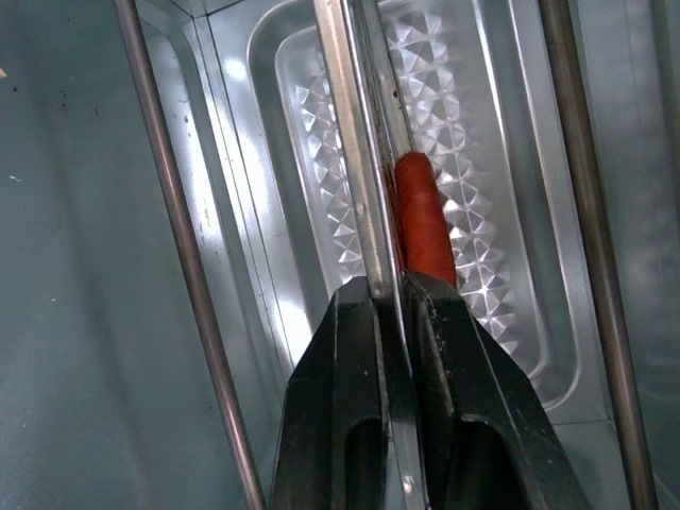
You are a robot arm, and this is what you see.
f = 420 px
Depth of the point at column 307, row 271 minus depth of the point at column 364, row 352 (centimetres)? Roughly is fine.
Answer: 18 centimetres.
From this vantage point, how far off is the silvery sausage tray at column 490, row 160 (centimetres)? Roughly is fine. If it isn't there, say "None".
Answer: 21 centimetres.
